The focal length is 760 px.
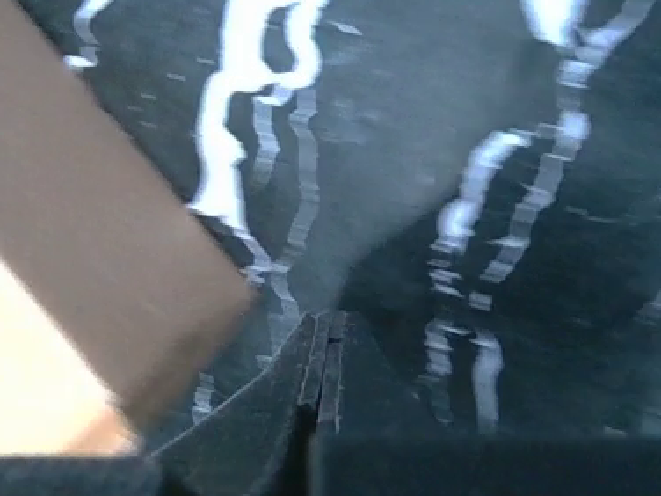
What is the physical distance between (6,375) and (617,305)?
0.153 metres

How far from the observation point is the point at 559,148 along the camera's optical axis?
0.131m

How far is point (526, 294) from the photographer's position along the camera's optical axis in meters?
0.143

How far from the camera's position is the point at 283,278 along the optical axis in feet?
0.538

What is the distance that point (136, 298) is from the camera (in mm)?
140

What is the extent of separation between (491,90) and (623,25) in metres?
0.024

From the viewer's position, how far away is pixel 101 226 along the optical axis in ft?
0.475

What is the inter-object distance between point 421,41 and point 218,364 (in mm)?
88

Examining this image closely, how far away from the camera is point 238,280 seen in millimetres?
166

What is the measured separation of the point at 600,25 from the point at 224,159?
0.257 feet

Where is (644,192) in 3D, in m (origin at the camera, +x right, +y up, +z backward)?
(0.054, 0.009, -0.128)

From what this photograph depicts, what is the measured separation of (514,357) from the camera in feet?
0.485

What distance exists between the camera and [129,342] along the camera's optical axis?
5.23 inches

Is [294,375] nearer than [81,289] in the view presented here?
Yes

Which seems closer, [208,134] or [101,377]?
[101,377]

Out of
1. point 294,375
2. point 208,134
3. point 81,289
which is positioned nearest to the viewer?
point 294,375

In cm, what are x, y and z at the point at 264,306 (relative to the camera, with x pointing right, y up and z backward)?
(-1.4, -1.3, -16.8)

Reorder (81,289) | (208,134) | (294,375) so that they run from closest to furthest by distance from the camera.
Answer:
(294,375) → (81,289) → (208,134)

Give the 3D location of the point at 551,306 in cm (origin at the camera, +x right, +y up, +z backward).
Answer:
(4.1, -1.1, -14.1)

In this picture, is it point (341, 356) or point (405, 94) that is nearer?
point (341, 356)

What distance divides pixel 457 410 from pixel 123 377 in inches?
2.68

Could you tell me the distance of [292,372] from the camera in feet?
0.358
